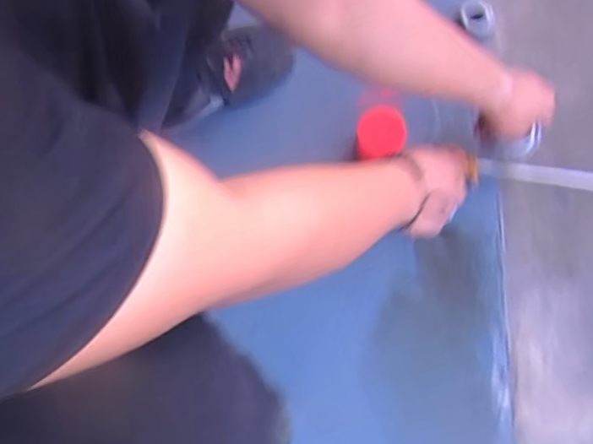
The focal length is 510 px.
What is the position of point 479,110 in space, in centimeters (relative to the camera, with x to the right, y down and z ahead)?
(23.5, -14.4, 65.5)

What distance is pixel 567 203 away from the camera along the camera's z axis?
2.190 feet

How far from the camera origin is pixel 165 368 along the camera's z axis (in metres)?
0.26

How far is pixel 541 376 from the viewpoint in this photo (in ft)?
2.02

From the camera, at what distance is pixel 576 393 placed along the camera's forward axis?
60.8 centimetres

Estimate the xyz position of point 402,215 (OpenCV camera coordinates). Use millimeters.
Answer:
(99, -6, 476)

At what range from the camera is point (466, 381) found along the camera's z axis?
621 mm

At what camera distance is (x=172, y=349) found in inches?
10.37

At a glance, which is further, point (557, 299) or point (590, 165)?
point (590, 165)

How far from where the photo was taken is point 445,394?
2.014 feet

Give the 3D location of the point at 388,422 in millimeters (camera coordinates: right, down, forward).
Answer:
(109, 238, 605)

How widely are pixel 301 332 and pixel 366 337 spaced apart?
0.267 ft

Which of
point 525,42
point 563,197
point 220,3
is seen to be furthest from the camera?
point 525,42

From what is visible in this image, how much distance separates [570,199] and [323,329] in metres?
0.36

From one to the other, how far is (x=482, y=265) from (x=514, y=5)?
418 millimetres

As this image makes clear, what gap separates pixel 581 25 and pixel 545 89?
22.8cm

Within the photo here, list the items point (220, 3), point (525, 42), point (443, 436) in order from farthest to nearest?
point (525, 42), point (443, 436), point (220, 3)

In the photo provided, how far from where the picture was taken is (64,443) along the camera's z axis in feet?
0.74

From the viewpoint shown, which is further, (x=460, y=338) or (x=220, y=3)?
(x=460, y=338)

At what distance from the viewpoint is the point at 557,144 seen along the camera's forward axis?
74.9cm

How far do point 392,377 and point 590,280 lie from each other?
282mm

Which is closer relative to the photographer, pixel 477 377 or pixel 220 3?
pixel 220 3

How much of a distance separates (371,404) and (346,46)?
0.41 meters
